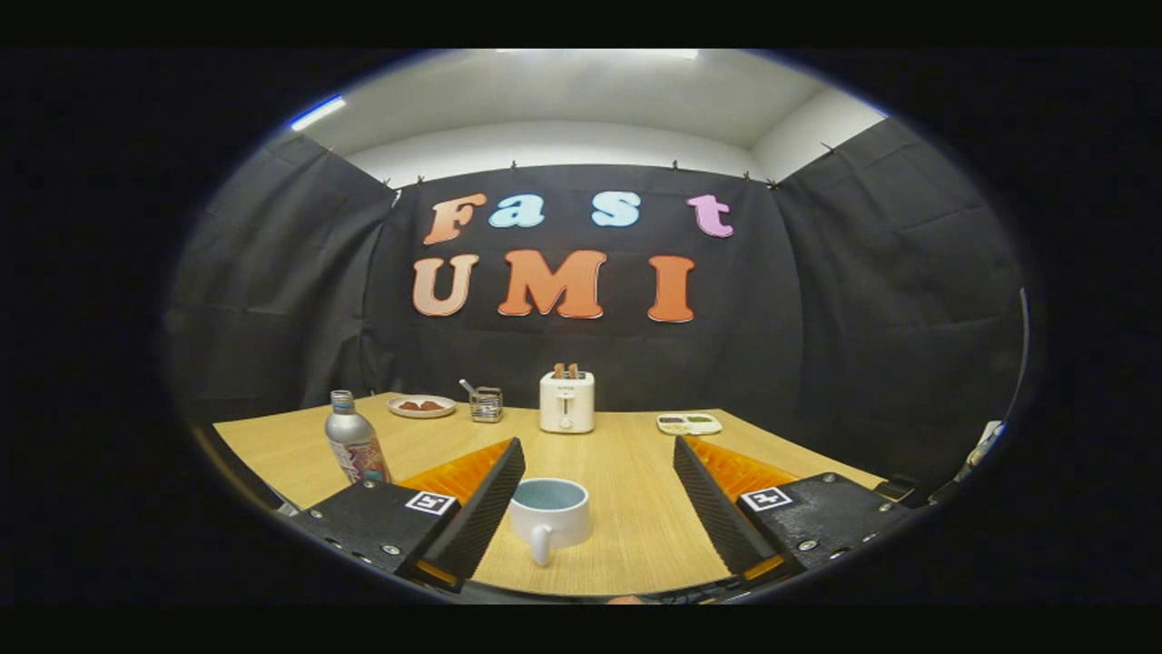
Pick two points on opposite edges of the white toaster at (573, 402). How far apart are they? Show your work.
Actual size ≈ 12.0 cm
Endpoints: (540, 402), (594, 402)
Apparent size = 594 - 540 = 54 px
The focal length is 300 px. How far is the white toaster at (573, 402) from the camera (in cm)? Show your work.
Distance = focal length · actual size / apparent size = 300 · 12.0 / 54 = 66.7 cm
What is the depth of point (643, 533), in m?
0.255
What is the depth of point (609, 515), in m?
0.300
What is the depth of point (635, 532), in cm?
25.8
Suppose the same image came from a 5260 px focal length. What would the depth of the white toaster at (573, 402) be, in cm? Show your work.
Distance = focal length · actual size / apparent size = 5260 · 12.0 / 54 = 1168.9 cm
